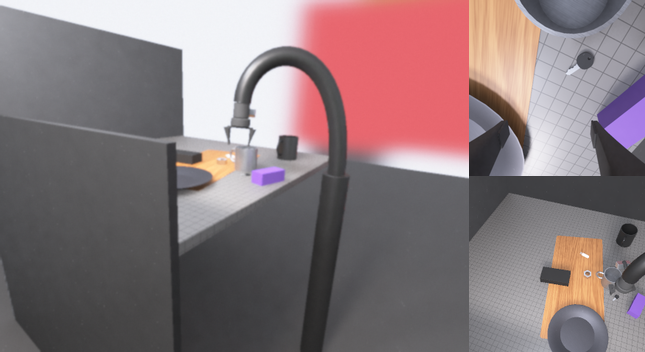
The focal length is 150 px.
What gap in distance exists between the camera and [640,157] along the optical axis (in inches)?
49.18

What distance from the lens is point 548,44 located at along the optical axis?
0.196 metres

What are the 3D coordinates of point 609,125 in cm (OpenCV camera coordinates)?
(6.7, 4.9, 19.1)

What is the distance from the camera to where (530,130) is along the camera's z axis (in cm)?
25.5

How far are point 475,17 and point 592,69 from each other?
6.22 inches

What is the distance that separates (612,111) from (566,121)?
0.076 meters

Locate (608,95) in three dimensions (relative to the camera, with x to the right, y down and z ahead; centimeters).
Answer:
(7.5, 1.1, 21.6)

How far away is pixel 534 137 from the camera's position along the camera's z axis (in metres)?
0.260

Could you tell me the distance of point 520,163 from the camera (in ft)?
0.850

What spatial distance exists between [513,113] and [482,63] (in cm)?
8.5

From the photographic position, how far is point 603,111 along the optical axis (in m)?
0.220

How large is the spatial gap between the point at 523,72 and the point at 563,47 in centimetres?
6.6

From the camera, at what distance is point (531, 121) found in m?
0.248

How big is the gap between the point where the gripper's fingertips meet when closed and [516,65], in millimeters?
123

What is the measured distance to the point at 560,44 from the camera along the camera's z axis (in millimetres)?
194

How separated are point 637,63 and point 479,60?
0.690 ft

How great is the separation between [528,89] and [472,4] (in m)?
0.122

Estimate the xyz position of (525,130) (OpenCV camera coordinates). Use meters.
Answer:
(-0.052, 0.071, 0.256)

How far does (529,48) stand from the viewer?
7.82 inches
